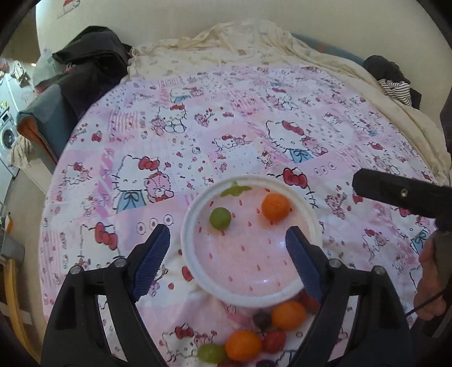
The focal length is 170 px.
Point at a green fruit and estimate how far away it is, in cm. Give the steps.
Pixel: (220, 217)
Edges: (215, 228), (225, 208)
Size in pixels = √((225 − 215)² + (228 − 208)²) = 22 px
Real size ≈ 3.1 cm
Depth = focal length × real size / size in pixels = 170 × 3.1 / 22 = 24.0 cm
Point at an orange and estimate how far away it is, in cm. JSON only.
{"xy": [288, 315], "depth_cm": 14.4}
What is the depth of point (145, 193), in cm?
24.7
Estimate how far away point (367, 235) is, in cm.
21.4
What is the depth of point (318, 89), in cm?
54.9
